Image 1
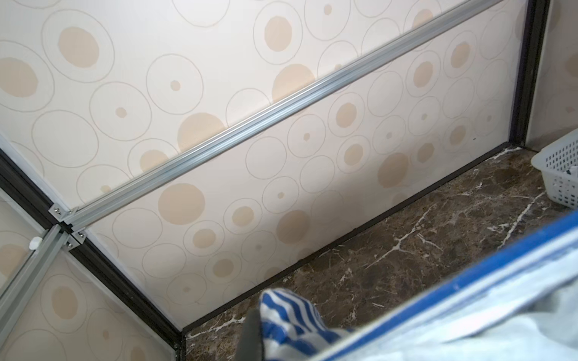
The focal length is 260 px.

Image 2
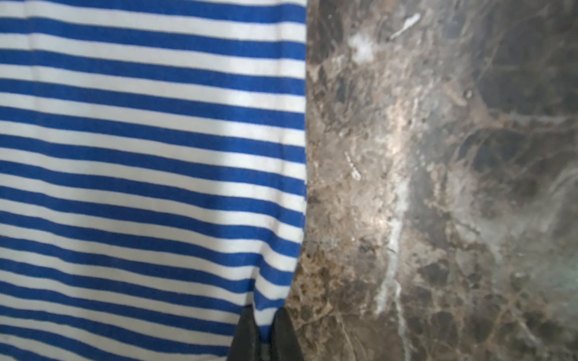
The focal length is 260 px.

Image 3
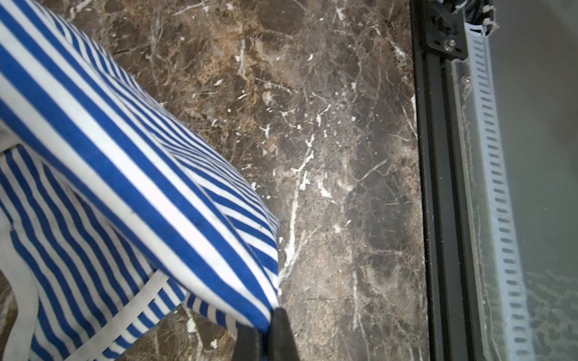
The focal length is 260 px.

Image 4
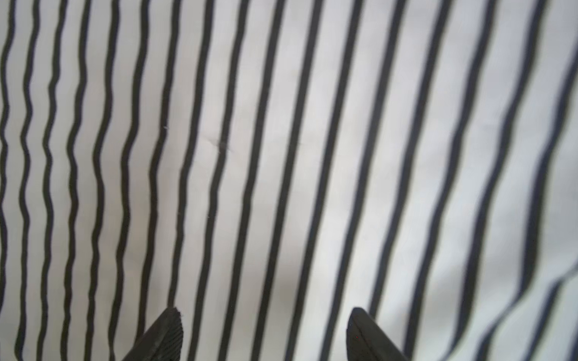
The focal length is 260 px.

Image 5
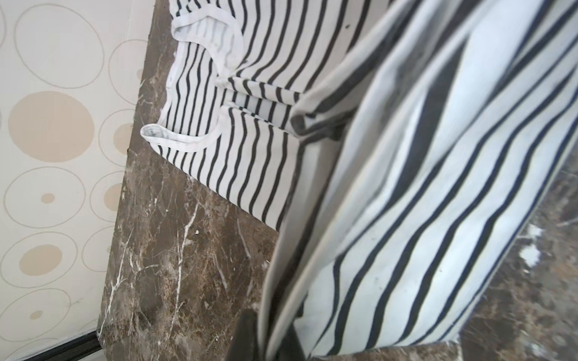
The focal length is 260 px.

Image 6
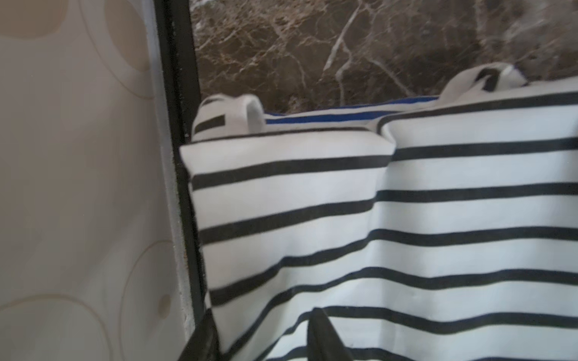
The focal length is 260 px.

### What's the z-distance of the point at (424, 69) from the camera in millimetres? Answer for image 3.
362 mm.

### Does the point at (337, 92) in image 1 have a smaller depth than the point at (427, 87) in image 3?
Nope.

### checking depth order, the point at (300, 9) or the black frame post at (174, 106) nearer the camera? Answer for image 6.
The point at (300, 9).

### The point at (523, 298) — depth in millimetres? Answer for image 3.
316 mm.

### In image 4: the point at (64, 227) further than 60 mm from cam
Yep.

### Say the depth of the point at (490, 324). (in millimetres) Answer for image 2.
98 mm.

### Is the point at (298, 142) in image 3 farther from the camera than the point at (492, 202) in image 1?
Nope.

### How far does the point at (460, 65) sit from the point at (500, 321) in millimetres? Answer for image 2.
83 mm.

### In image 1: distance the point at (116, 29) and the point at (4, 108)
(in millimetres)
225 mm.

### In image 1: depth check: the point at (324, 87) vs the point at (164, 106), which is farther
The point at (324, 87).

